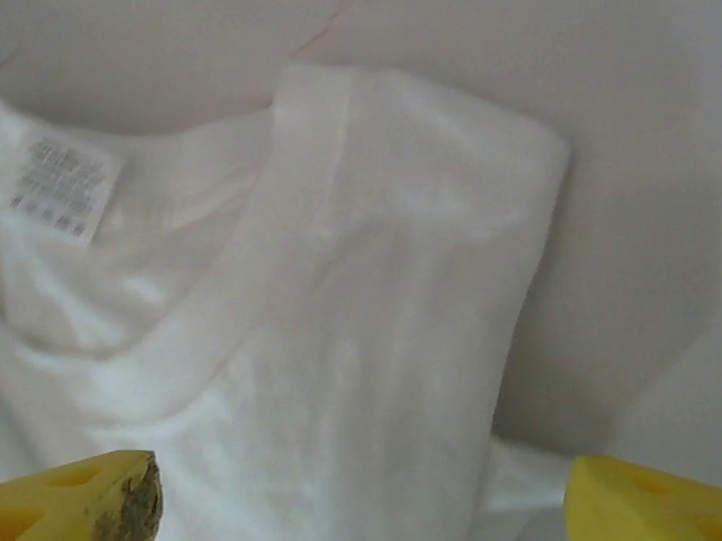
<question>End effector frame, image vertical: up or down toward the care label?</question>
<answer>up</answer>
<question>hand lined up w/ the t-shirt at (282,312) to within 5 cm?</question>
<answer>yes</answer>
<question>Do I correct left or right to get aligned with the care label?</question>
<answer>left</answer>
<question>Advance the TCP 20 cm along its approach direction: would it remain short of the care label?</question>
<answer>no</answer>
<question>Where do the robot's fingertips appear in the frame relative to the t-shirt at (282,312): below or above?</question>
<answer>below</answer>
